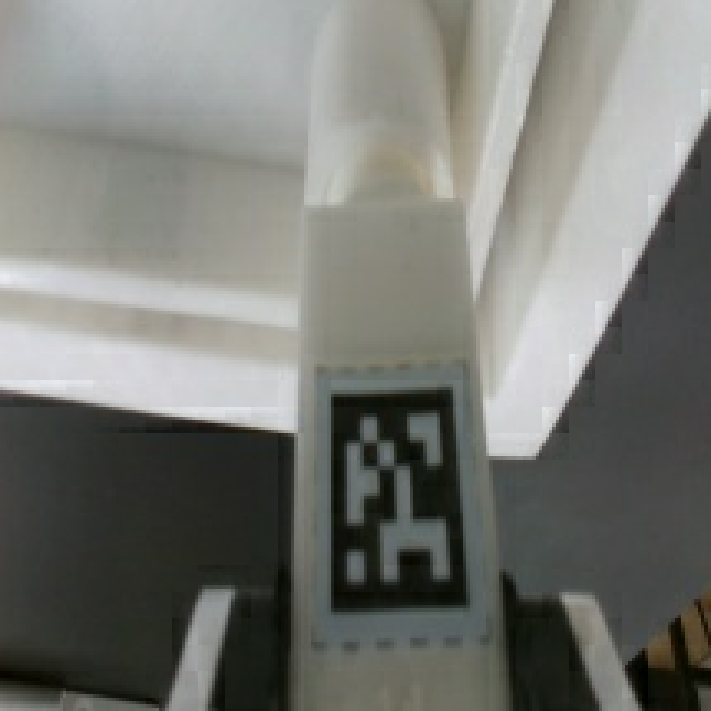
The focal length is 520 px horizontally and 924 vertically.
The range from the camera to pixel (315, 94) is 12.0 centimetres.
The range from the camera to pixel (41, 329) is 13.8 centimetres.
The range from the camera to pixel (444, 355) is 7.6 centimetres.
The range from the camera to pixel (616, 282) is 12.3 centimetres.
The range from the camera to pixel (501, 84) is 10.4 centimetres.
The range from the camera to pixel (434, 239) is 8.1 centimetres.
